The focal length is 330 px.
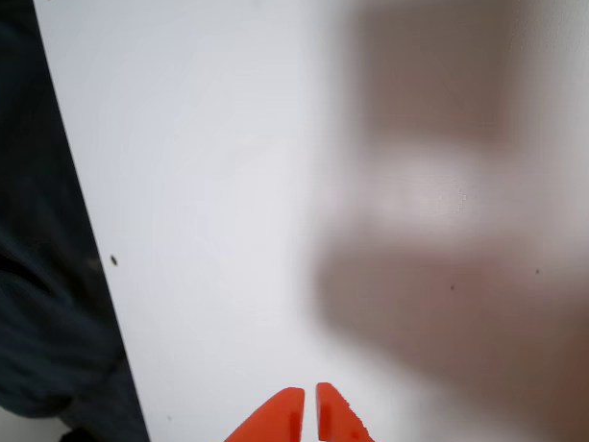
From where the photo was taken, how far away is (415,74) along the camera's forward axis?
0.10 meters

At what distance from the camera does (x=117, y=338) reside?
42.5cm

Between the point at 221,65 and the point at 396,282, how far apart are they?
10.7 centimetres

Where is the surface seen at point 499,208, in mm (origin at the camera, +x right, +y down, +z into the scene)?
(60, -4, 98)

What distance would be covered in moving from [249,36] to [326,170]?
55 millimetres

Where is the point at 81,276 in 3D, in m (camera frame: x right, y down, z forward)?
(-0.230, 0.060, 0.361)

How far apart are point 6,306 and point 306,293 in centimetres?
41.9

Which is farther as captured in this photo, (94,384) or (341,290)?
(94,384)

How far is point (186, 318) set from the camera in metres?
0.21

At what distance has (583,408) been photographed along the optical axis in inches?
4.13

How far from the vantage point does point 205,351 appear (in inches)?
8.52

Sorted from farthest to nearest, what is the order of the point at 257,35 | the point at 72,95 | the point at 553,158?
1. the point at 72,95
2. the point at 257,35
3. the point at 553,158

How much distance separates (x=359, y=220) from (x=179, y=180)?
9.6 cm

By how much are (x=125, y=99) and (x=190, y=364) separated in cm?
17.4

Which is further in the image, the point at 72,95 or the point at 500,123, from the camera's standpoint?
the point at 72,95

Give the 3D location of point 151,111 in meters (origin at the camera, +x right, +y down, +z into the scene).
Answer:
(-0.069, -0.052, 0.162)

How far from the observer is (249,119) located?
5.26 inches

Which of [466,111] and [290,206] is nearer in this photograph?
[466,111]

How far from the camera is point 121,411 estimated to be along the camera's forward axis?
1.852ft

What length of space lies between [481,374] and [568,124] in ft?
0.29

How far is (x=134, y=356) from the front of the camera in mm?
281

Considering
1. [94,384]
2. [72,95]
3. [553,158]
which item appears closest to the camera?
[553,158]

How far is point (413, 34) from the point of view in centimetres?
9.5
